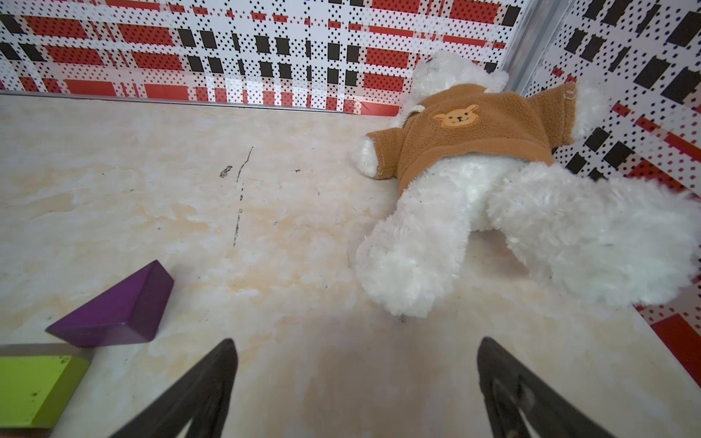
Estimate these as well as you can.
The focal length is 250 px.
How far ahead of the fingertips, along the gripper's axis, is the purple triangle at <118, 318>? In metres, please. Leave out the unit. 0.038
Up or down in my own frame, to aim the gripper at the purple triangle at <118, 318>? down
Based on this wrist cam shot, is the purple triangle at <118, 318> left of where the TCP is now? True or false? True.
